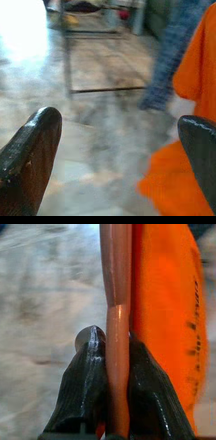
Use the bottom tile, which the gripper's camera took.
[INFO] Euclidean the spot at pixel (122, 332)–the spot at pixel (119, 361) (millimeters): 10
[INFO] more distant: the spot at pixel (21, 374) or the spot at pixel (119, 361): spot at pixel (21, 374)
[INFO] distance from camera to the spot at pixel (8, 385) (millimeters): 776
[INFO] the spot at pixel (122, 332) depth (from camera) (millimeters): 65
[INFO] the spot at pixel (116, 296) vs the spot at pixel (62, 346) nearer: spot at pixel (116, 296)
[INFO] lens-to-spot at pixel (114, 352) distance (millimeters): 64
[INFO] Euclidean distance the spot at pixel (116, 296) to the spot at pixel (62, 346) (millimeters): 792
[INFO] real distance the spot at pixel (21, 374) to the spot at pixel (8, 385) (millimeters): 73
